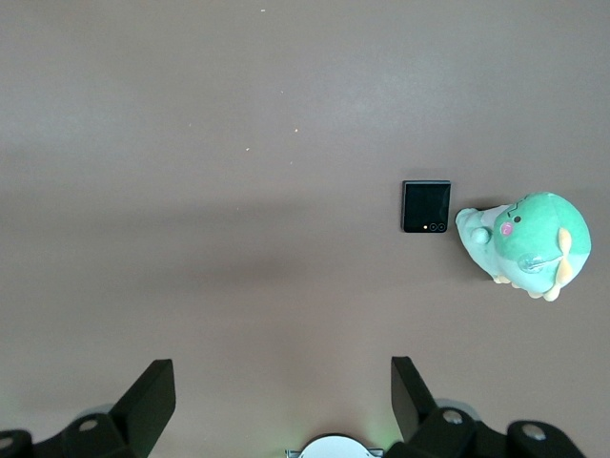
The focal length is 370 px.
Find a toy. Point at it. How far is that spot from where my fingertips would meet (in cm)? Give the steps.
Where the fingertips would meet: at (283, 364), depth ≈ 16.4 cm
Toy: at (530, 243), depth ≈ 42.9 cm
Forward = object depth − fingertip depth = 42.9 − 16.4 = 26.5 cm
Right of the fingertips ≈ 27.2 cm
Down from the fingertips ≈ -4.4 cm
Distance = √(forward² + right² + down²) = √(26.5² + 27.2² + (-4.4)²) = 38.2 cm
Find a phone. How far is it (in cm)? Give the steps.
Location: (424, 196)
Opposite edges: (426, 180), (426, 232)
Size in pixels = 232 − 180 = 52 px
Actual size ≈ 8.3 cm
Depth = focal length × actual size / size in pixels = 370 × 8.3 / 52 = 59.1 cm
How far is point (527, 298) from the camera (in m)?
0.619
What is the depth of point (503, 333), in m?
0.636
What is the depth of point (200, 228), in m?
0.620
